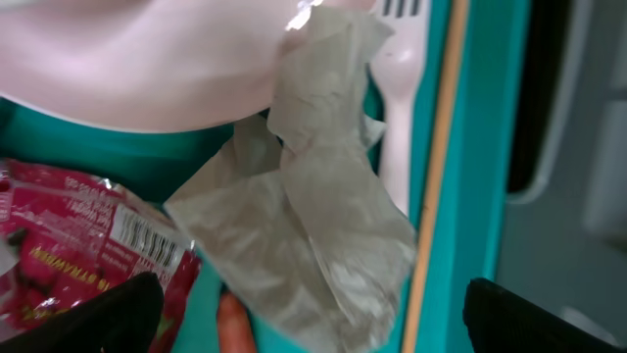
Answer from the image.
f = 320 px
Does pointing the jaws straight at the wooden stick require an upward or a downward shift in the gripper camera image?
Up.
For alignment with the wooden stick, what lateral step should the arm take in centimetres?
Right by 6.1 cm.
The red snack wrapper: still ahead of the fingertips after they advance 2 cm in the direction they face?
Yes.
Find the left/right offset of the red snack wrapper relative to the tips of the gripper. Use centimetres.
Left by 9.5 cm.
